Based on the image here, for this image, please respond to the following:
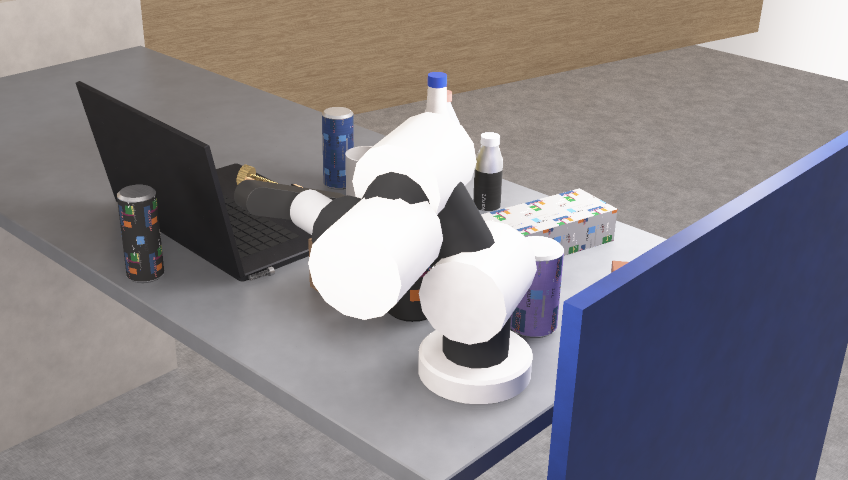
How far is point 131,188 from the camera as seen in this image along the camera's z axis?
1466 millimetres

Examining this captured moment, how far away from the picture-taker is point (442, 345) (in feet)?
4.234

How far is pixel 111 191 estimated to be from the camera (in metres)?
1.778

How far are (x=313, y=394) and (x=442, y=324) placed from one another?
7.15 inches

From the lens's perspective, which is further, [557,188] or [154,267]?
[557,188]

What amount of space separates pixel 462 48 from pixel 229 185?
11.184ft

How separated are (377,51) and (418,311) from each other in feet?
11.513

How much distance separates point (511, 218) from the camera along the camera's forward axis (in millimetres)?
1586

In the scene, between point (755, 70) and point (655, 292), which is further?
point (755, 70)

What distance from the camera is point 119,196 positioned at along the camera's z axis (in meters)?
1.447

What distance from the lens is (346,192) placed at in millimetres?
1740

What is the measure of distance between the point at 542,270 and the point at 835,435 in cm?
175.3

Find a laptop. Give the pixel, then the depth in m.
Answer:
(188, 189), 1.483 m

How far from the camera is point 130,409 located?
2.788 m

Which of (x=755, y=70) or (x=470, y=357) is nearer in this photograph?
(x=470, y=357)

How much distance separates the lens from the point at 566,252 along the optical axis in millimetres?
1601

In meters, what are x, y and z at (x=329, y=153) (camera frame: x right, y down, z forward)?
(-0.160, -0.146, 1.773)

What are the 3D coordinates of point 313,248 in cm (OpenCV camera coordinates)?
(-11.6, 0.9, 110.3)
